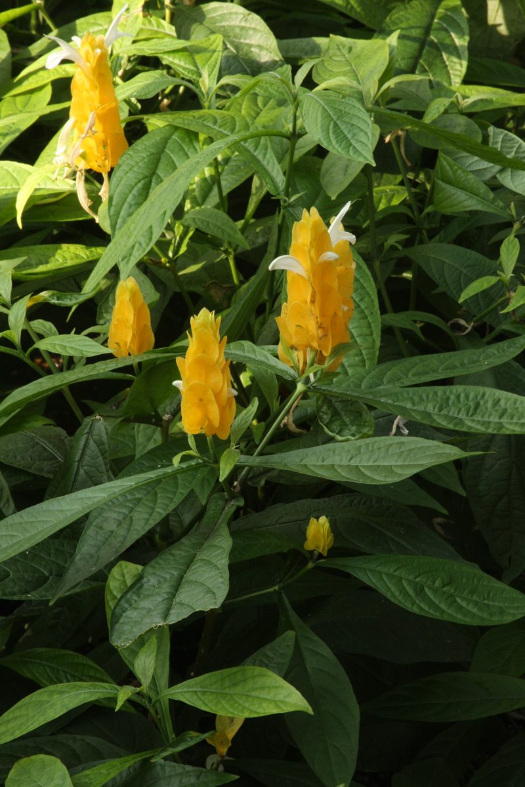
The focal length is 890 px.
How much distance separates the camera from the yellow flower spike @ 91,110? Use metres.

0.539 m

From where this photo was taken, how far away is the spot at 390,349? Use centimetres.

66.5 cm

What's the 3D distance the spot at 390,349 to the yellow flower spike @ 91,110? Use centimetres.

27.3 cm

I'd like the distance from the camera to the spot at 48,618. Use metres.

0.530 m

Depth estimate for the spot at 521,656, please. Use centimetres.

57.4 cm

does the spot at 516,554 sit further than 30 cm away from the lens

Yes

